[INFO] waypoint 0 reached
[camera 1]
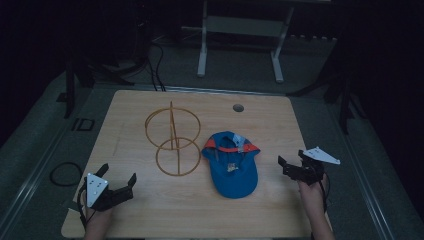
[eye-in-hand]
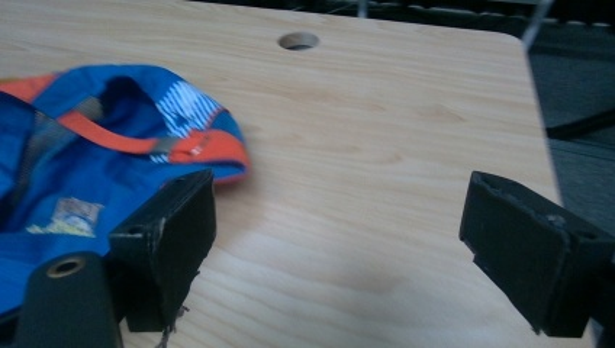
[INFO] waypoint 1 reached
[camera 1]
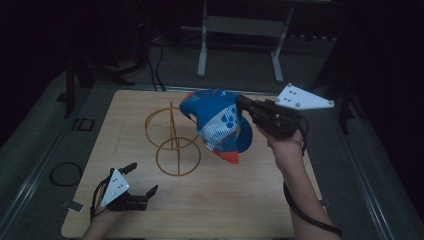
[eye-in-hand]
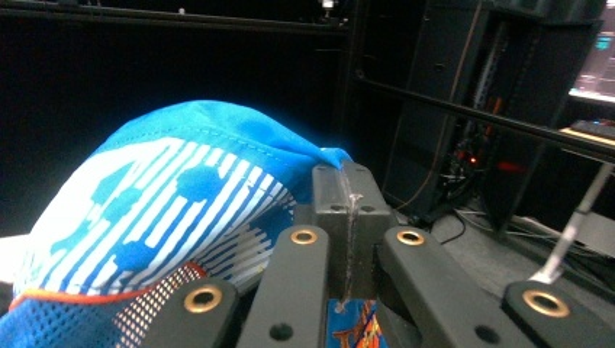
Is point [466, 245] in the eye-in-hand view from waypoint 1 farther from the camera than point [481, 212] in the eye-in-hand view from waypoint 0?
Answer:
Yep
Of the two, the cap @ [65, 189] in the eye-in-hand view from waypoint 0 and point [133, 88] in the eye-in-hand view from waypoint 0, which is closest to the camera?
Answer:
The cap @ [65, 189] in the eye-in-hand view from waypoint 0
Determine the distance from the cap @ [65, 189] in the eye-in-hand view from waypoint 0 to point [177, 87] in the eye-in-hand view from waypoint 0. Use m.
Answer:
0.108 metres
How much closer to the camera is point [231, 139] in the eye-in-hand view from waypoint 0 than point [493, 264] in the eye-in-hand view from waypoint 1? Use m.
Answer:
1.357 metres
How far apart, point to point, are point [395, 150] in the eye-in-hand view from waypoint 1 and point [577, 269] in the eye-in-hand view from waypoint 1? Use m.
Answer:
1.089 metres
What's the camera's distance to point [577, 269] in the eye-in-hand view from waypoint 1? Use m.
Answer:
1.563 metres
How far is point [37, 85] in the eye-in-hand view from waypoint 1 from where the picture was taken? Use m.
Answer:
0.849 metres
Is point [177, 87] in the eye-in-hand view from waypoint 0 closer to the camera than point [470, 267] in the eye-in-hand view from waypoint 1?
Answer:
Yep
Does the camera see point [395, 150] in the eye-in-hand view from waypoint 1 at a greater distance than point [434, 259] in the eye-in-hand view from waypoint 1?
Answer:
Yep
